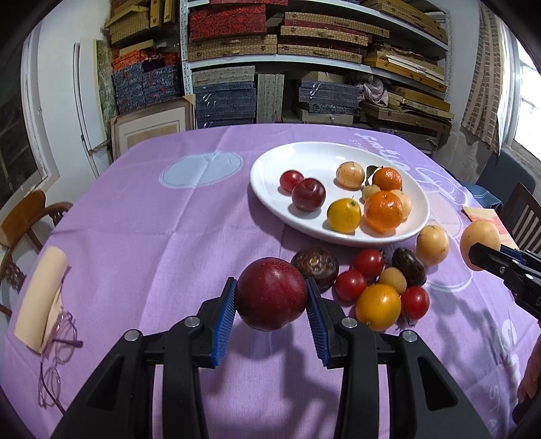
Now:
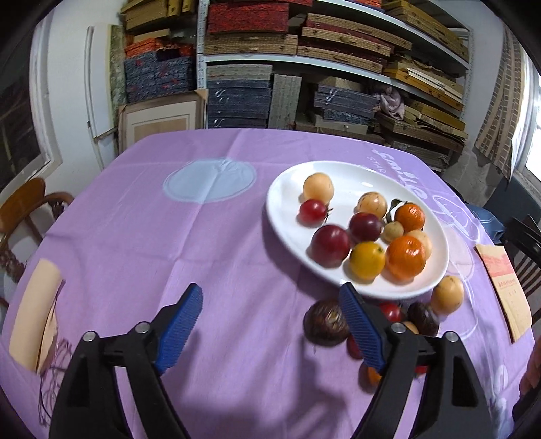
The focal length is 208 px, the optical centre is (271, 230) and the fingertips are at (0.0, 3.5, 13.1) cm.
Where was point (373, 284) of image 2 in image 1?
[354, 237]
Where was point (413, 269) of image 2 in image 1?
[391, 219]
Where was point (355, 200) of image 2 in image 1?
[335, 172]
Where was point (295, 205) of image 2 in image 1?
[277, 179]
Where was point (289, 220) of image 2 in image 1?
[272, 190]
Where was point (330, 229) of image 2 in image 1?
[307, 184]
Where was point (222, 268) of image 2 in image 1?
[213, 234]
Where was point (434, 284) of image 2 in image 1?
[415, 231]
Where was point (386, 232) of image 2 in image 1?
[364, 194]
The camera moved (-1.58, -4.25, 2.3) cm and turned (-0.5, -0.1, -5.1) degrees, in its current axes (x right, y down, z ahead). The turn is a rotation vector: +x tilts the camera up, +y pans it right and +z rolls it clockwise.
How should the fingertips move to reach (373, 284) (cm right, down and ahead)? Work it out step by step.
Same point in image 1: (354, 237)
Lens distortion: too large to triangulate
Depth by eye ≈ 19.5 cm
Right of the camera ≈ 10.7 cm
Down from the camera ≈ 5.7 cm
From the fingertips = (right, down, depth) − fingertips = (10.7, 5.7, 19.5) − (0.0, 3.5, 13.1) = (10.7, 2.2, 6.4) cm
Between the fingers? no
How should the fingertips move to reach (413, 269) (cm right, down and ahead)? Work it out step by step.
Same point in image 1: (391, 219)
Lens distortion: too large to triangulate
Depth by eye ≈ 18.0 cm
Right of the camera ≈ 14.9 cm
Down from the camera ≈ 4.2 cm
From the fingertips = (right, down, depth) − fingertips = (14.9, 4.2, 18.0) − (0.0, 3.5, 13.1) = (14.9, 0.7, 4.9) cm
Between the fingers? no
